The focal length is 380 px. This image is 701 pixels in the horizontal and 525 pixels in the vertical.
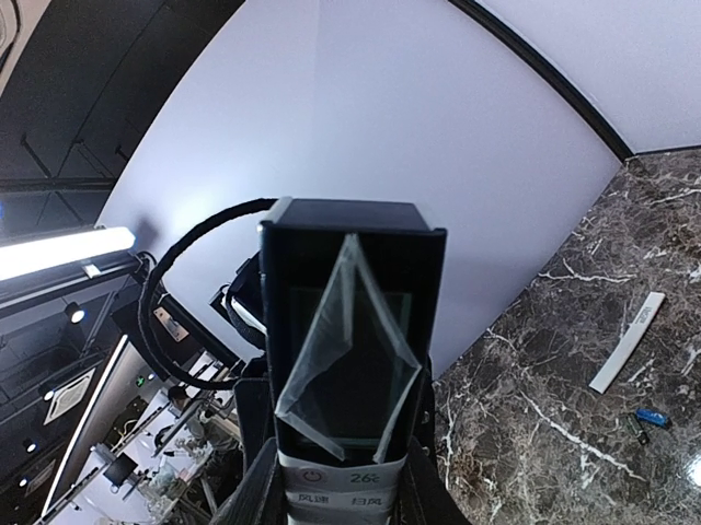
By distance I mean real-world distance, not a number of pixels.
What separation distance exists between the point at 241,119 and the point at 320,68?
214mm

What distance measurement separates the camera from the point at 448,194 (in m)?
0.769

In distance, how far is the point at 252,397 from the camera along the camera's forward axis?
165 millimetres

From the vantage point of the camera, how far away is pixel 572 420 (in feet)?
1.206

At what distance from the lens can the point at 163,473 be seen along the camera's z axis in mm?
2891

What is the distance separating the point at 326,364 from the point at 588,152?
905mm

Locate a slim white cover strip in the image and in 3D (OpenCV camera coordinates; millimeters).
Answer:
(627,341), at (355, 97, 364)

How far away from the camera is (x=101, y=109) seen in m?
2.671

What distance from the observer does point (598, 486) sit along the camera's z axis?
26.6cm

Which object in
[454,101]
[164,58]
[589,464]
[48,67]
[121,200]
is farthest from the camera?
[164,58]

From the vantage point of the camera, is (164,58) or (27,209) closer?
(27,209)

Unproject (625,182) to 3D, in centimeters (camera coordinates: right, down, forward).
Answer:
(58.1, -16.6, 59.8)

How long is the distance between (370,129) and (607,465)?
727mm

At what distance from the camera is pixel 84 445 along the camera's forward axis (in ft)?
11.310

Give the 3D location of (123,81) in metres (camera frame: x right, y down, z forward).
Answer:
(-1.916, -1.612, 2.670)

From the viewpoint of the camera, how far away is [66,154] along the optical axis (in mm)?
2600

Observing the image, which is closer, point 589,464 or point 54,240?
point 589,464

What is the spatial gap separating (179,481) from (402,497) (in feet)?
12.298
